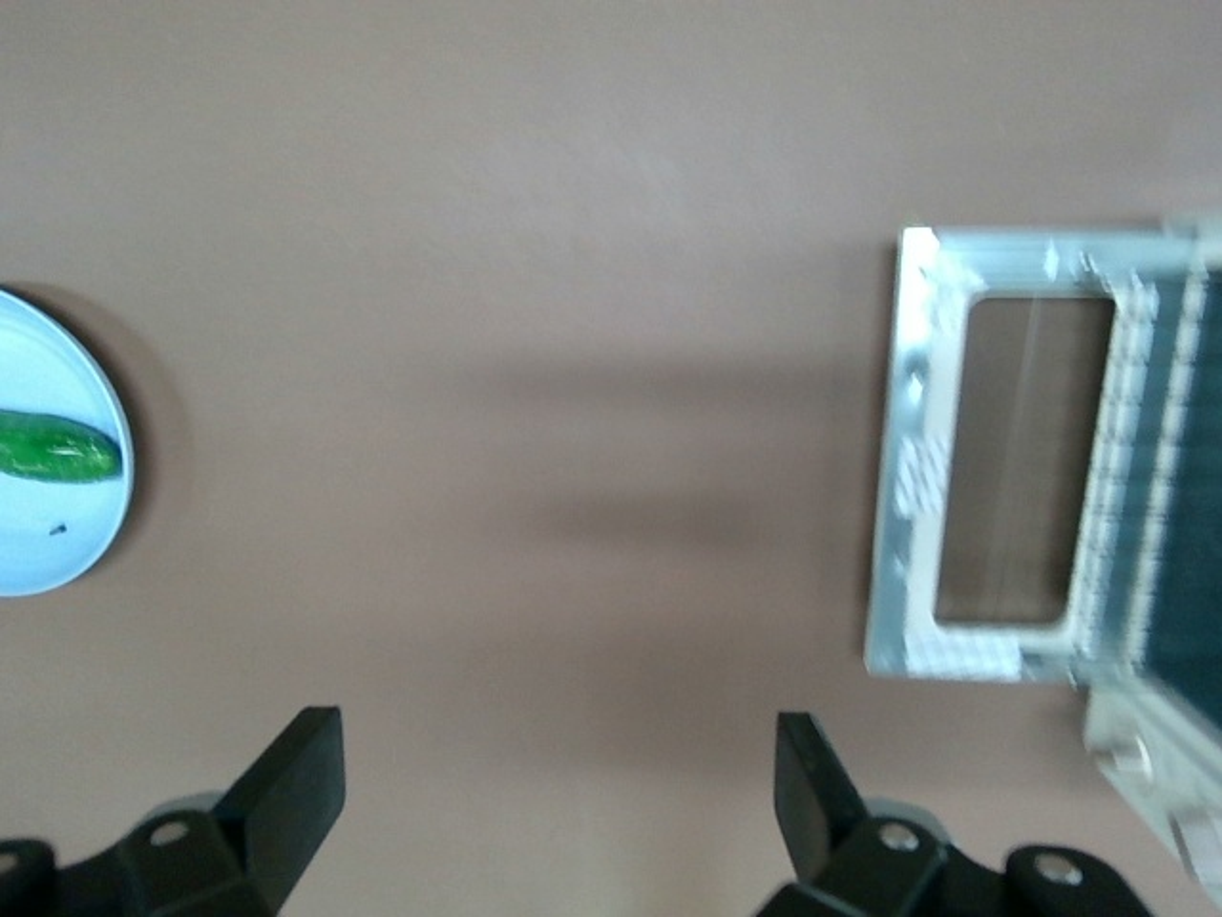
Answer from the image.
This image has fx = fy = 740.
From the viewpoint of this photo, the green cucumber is 48 cm away.
